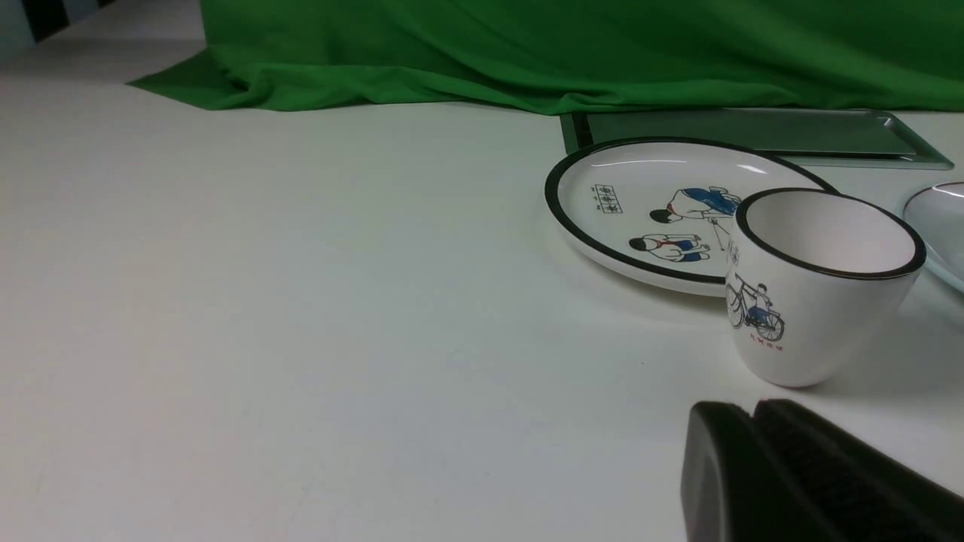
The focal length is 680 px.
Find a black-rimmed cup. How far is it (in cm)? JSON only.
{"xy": [821, 282], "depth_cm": 26.9}
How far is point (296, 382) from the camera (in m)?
0.32
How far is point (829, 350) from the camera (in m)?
0.29
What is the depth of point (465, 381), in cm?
32.5
